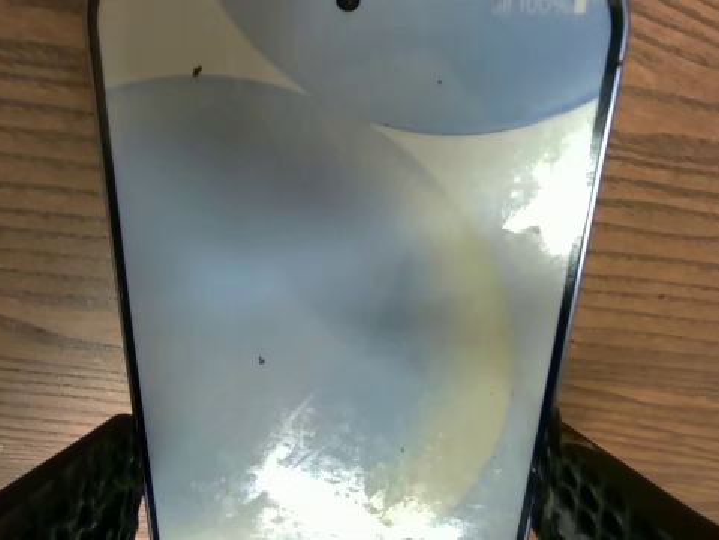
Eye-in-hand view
As far as I can tell, the surface at 667,143 is 161 mm from the camera.
The additional distance from the camera to the surface at 704,465, beyond the surface at 214,419, is 184 mm.
The surface at 379,404 sits 85 mm from the camera.
Measured from the camera, the farther of the surface at 108,479 and the surface at 710,426 is the surface at 710,426.
Measured from the camera, the surface at 417,96 is 69 mm away.
